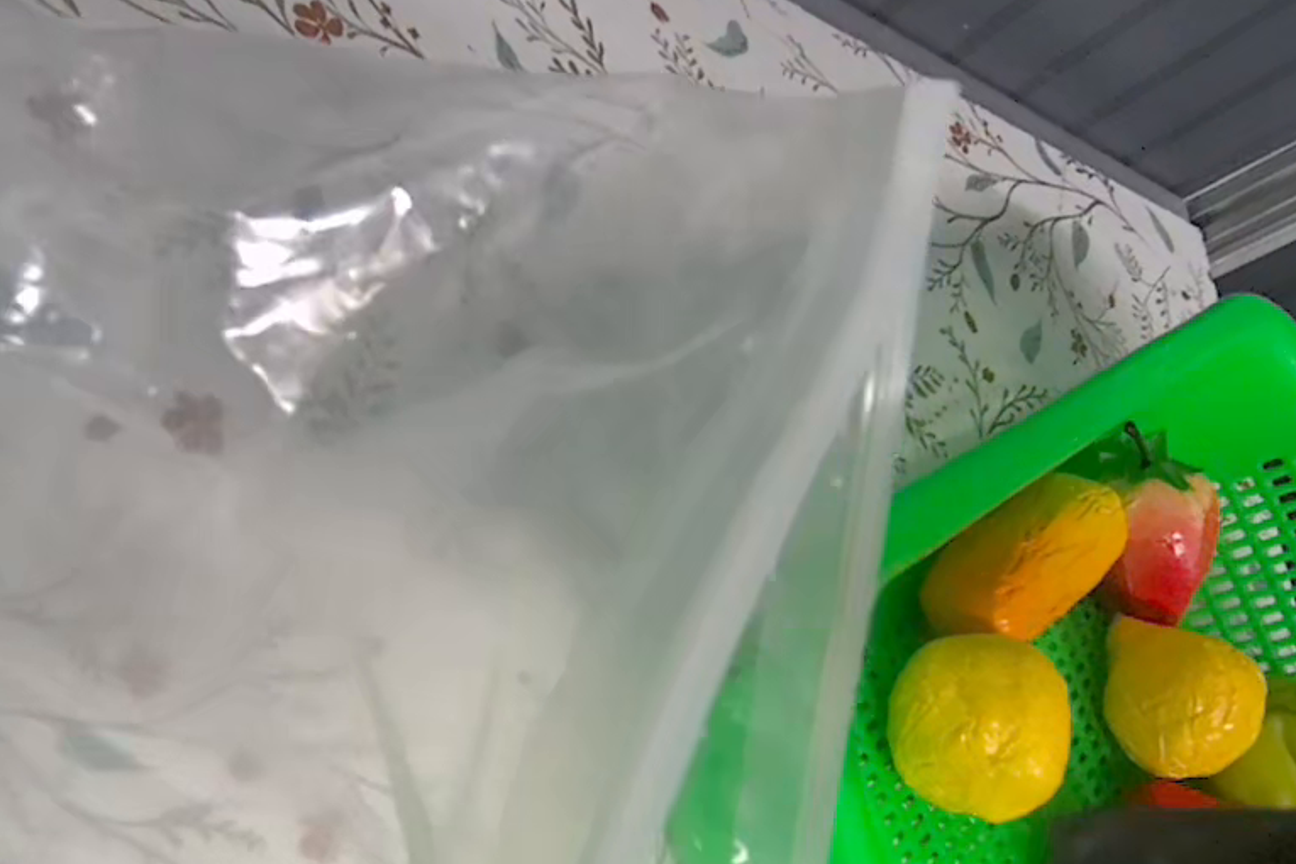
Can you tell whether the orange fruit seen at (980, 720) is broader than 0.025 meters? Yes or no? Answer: yes
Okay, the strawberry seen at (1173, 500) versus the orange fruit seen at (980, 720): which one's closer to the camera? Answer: The orange fruit is nearer.
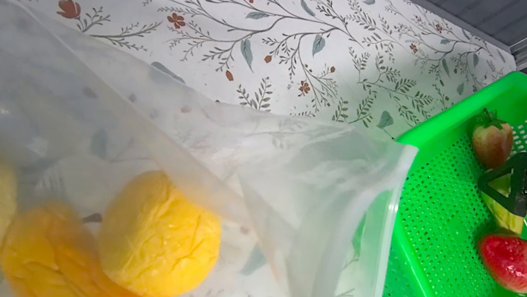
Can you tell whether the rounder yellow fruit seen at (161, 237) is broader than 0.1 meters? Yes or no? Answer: no
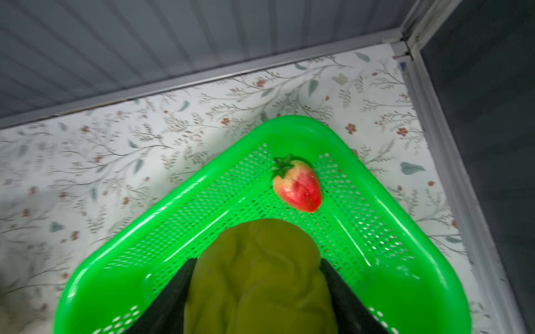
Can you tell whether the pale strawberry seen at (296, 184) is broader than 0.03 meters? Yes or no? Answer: yes
